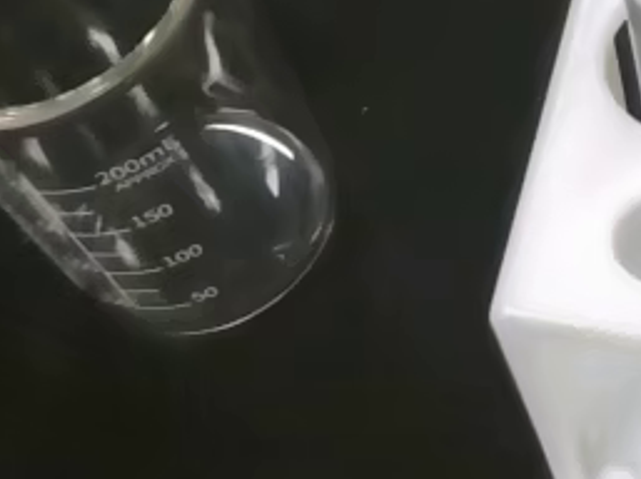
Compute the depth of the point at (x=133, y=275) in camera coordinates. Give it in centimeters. 31.6
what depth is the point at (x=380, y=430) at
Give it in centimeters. 32.3
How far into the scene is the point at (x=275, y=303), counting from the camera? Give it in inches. 13.5
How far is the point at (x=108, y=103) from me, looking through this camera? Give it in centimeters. 26.0
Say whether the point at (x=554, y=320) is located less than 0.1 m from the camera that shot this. No
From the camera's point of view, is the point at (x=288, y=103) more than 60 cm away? No
